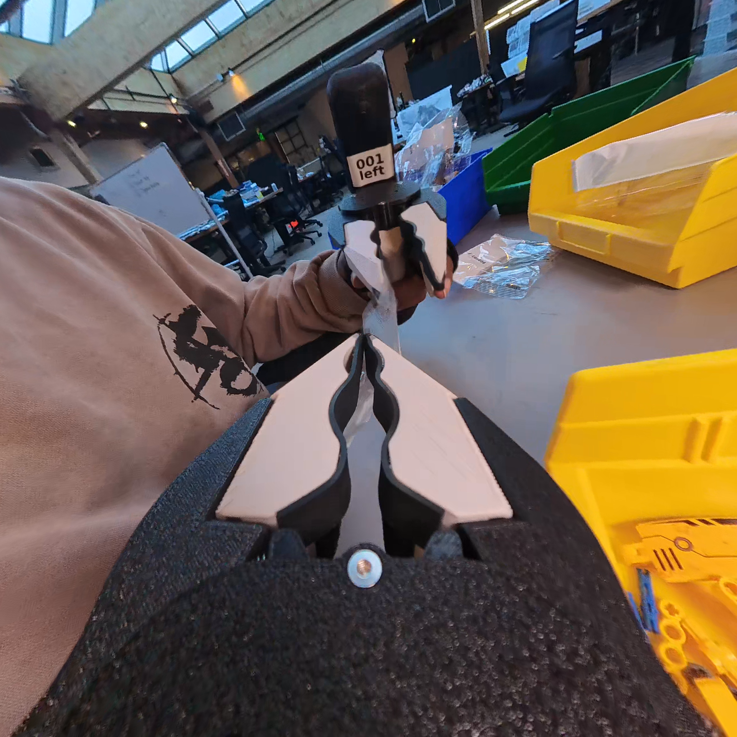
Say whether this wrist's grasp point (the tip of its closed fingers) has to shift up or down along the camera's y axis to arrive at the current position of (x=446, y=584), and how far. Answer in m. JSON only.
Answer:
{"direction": "down", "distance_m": 0.049}

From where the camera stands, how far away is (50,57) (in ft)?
12.989

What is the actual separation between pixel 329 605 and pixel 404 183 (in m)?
0.309

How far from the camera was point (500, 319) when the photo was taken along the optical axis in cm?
34.1

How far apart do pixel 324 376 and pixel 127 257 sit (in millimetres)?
305

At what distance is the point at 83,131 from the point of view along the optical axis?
491.6cm

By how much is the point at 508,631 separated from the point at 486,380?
0.253m

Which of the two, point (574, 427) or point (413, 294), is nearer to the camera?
point (574, 427)

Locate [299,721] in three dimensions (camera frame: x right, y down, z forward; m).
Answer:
(-0.008, 0.043, 0.037)

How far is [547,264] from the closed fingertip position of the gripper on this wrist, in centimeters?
33.9

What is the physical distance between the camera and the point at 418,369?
4.28 inches

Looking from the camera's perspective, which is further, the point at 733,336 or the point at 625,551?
the point at 733,336

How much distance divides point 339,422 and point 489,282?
0.364m

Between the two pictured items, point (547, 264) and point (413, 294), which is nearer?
point (413, 294)

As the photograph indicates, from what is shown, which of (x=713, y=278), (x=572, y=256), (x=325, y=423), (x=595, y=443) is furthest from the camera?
(x=572, y=256)

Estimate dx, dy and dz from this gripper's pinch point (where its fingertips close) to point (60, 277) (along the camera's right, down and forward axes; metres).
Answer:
(-0.240, -0.056, 0.089)

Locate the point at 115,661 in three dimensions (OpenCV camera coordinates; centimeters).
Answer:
(-3.4, 4.0, 4.2)

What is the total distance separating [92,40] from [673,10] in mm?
7329

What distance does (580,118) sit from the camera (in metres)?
0.614

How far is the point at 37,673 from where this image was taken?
15.5 centimetres

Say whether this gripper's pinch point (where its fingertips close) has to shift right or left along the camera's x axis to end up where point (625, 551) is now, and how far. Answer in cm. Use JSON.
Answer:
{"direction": "right", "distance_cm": 12.3}

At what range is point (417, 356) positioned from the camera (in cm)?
35.1

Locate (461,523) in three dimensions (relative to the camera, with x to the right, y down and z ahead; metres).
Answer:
(0.019, 0.031, 0.063)

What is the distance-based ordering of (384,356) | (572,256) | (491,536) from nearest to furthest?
(491,536)
(384,356)
(572,256)

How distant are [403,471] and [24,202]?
375 millimetres

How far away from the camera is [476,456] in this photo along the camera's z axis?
0.076 m

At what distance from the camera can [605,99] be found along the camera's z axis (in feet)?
1.889
